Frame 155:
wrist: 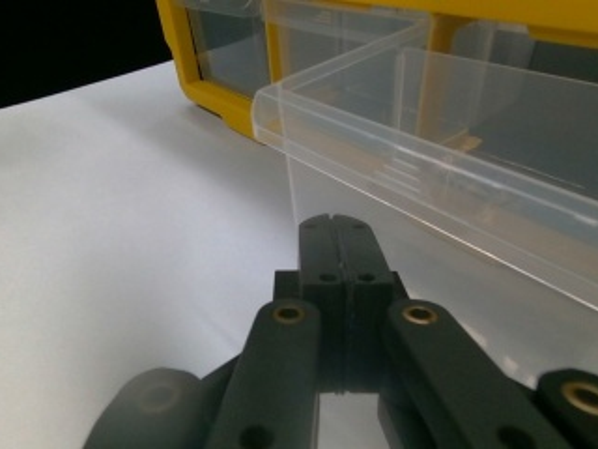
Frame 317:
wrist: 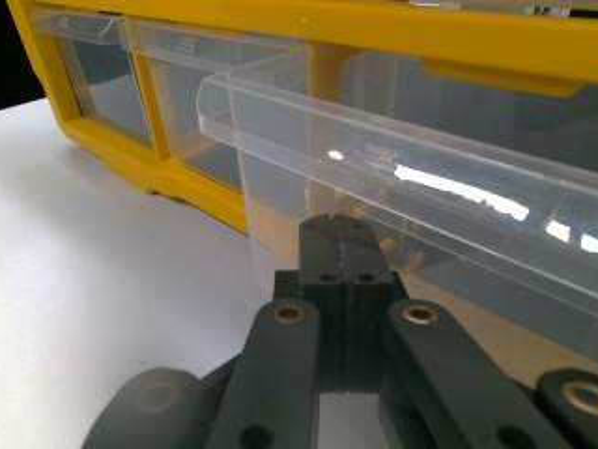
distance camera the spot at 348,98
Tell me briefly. About 5.5 inches from the camera.
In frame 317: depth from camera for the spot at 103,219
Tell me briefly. Roughly 9.6 inches.
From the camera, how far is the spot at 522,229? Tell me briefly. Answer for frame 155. That's 3.5 inches.
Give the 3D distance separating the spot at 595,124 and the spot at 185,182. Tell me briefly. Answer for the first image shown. 9.1 inches or so.
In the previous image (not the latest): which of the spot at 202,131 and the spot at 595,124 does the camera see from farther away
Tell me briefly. The spot at 202,131, I'd say.
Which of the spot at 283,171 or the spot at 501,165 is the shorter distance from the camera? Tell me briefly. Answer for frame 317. The spot at 501,165, by the look of it.
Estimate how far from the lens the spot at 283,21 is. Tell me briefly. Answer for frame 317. Roughly 5.4 inches.
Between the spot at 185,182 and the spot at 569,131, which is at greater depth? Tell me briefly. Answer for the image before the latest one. It's the spot at 185,182.
